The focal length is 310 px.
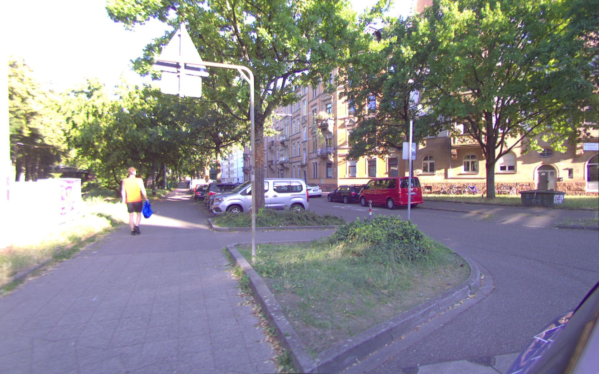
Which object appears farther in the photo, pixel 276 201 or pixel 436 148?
pixel 436 148

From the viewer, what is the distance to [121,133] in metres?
22.2

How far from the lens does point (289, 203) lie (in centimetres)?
1363

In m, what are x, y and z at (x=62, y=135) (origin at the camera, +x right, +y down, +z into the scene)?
(-17.13, -3.42, 22.82)

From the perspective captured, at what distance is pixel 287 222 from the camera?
1042cm

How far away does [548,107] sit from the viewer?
1916 centimetres

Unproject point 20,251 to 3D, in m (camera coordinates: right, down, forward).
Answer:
(-4.89, 1.15, 5.50)

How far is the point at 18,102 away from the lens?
33488mm

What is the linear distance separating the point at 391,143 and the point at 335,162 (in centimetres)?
1306

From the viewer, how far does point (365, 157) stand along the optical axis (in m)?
36.8

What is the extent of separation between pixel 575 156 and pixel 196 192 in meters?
31.4

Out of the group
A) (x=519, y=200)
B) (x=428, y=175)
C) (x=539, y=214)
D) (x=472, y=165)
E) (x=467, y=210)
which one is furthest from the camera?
(x=428, y=175)

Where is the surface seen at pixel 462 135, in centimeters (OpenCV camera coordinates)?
(1447, -398, 2680)

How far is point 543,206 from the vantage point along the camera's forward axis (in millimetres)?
15862

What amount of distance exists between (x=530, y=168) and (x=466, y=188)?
5230 mm

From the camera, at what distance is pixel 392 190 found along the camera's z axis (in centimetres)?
1880

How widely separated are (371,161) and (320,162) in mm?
7447

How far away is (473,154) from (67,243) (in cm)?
3280

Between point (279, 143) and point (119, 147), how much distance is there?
38.9m

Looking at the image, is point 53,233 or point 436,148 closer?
point 53,233

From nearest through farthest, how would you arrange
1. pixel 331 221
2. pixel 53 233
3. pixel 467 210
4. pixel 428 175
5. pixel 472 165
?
pixel 53 233 < pixel 331 221 < pixel 467 210 < pixel 472 165 < pixel 428 175

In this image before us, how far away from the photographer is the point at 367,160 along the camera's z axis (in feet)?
121

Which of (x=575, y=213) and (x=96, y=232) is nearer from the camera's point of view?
(x=96, y=232)
